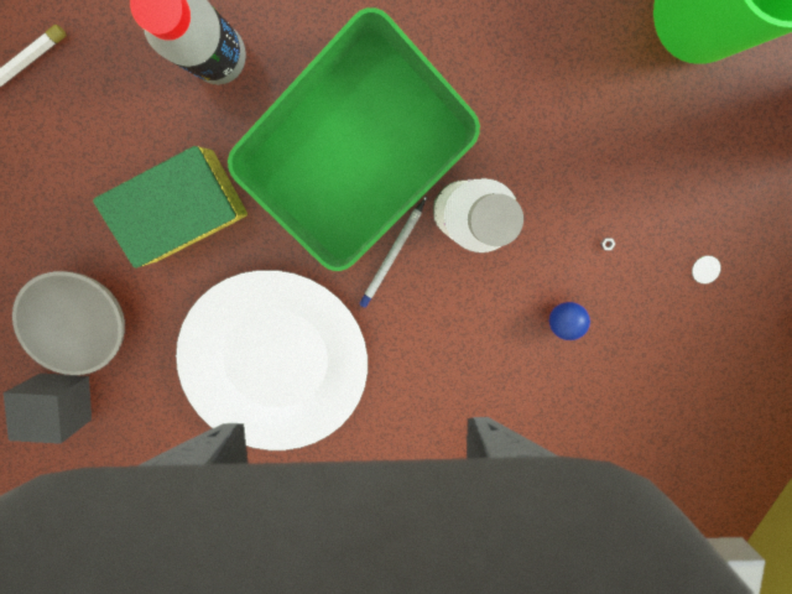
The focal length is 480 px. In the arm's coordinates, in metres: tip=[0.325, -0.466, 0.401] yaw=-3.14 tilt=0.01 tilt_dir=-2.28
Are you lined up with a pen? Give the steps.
Pen: at (392, 254)
Spot straight below the gripper: (378, 263)
Offset right in the picture: about 0.013 m
Offset up in the picture: about 0.009 m
Picture right, in the arm's axes = (cos(yaw), sin(yaw)) = (cos(-3.14), sin(-3.14)) = (-1.000, -0.002)
Picture up, in the arm's axes = (-sin(yaw), cos(yaw)) = (0.002, -1.000)
Move = offset right * picture right + offset up * picture up = 0.013 * (-1.000, -0.002) + 0.009 * (0.002, -1.000) = (-0.013, -0.009) m
Goal = tip + move = (0.325, -0.466) + (-0.013, -0.009) = (0.312, -0.475) m
Length of the move = sqrt((-0.013)^2 + (-0.009)^2) = 0.016 m
Lined up (within 0.02 m)? 0.016 < 0.02, so yes
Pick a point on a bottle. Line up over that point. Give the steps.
Bottle: at (483, 218)
Spot straight below the gripper: (378, 263)
Offset right in the picture: about 0.064 m
Offset up in the picture: about 0.046 m
Picture right, in the arm's axes = (cos(yaw), sin(yaw)) = (cos(-3.14), sin(-3.14)) = (-1.000, -0.002)
Picture up, in the arm's axes = (-sin(yaw), cos(yaw)) = (0.002, -1.000)
Move = offset right * picture right + offset up * picture up = 0.064 * (-1.000, -0.002) + 0.046 * (0.002, -1.000) = (-0.064, -0.046) m
Goal = tip + move = (0.325, -0.466) + (-0.064, -0.046) = (0.261, -0.512) m
Length of the move = sqrt((-0.064)^2 + (-0.046)^2) = 0.079 m
Already lined up (within 0.02 m)? 0.079 >= 0.02, so no
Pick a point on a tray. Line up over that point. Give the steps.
Tray: at (354, 140)
Spot straight below the gripper: (378, 263)
Offset right in the picture: about -0.017 m
Offset up in the picture: about 0.102 m
Picture right, in the arm's axes = (cos(yaw), sin(yaw)) = (cos(-3.14), sin(-3.14)) = (-1.000, -0.002)
Picture up, in the arm's axes = (-sin(yaw), cos(yaw)) = (0.002, -1.000)
Move = offset right * picture right + offset up * picture up = -0.017 * (-1.000, -0.002) + 0.102 * (0.002, -1.000) = (0.017, -0.102) m
Goal = tip + move = (0.325, -0.466) + (0.017, -0.102) = (0.342, -0.568) m
Length of the move = sqrt(0.017^2 + (-0.102)^2) = 0.103 m
Already lined up (within 0.02 m)? 0.103 >= 0.02, so no
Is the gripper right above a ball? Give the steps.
Ball: at (569, 321)
Spot straight below the gripper: (378, 263)
Offset right in the picture: about 0.159 m
Offset up in the picture: about -0.047 m
Picture right, in the arm's axes = (cos(yaw), sin(yaw)) = (cos(-3.14), sin(-3.14)) = (-1.000, -0.002)
Picture up, in the arm's axes = (-sin(yaw), cos(yaw)) = (0.002, -1.000)
Move = offset right * picture right + offset up * picture up = 0.159 * (-1.000, -0.002) + (-0.047) * (0.002, -1.000) = (-0.159, 0.047) m
Goal = tip + move = (0.325, -0.466) + (-0.159, 0.047) = (0.166, -0.419) m
Length of the move = sqrt((-0.159)^2 + 0.047^2) = 0.166 m
Lined up (within 0.02 m)? 0.166 >= 0.02, so no
